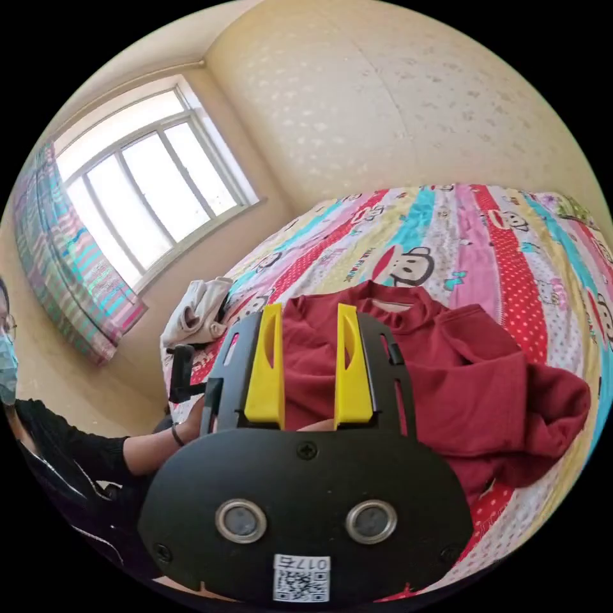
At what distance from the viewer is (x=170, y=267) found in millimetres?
1114

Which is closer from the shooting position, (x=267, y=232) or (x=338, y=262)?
(x=338, y=262)

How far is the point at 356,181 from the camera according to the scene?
1.13 m

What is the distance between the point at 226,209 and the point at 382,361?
78.54 inches

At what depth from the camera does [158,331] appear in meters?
1.13

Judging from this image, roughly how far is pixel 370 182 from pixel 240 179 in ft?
3.97

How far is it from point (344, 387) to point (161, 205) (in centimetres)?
188.9

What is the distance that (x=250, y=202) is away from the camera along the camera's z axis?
155.3 cm

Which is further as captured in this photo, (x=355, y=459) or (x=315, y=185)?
(x=315, y=185)

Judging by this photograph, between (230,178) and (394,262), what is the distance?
1840mm

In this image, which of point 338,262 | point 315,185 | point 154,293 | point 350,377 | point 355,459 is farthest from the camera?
point 315,185

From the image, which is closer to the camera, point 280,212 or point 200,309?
point 200,309

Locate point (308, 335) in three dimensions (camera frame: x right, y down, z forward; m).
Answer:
(0.003, 0.047, 0.368)

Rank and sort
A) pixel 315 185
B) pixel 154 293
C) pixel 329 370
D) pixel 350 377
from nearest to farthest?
pixel 350 377
pixel 329 370
pixel 154 293
pixel 315 185

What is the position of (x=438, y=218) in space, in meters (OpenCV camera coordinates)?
(0.523, -0.375, 0.533)

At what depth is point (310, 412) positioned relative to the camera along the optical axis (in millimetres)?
251

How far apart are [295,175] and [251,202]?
0.52 meters

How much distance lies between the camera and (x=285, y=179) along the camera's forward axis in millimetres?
1483

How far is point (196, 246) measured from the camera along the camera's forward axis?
1222mm

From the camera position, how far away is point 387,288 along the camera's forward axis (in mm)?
377

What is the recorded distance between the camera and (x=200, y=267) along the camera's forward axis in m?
1.27

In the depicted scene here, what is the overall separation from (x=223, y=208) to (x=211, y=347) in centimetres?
160.1

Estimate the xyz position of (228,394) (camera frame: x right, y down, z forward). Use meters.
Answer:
(-0.032, 0.034, 0.065)
